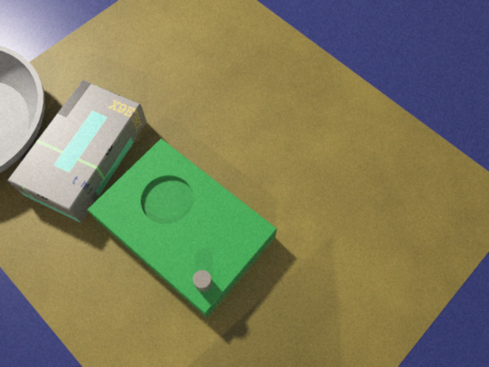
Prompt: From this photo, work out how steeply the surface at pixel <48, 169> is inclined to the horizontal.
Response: ~0°.

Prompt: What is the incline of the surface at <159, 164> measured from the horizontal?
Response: ~0°.

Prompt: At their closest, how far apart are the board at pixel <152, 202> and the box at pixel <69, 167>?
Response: ~0.7 centimetres.

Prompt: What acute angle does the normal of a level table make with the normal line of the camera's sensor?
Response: ~24°.

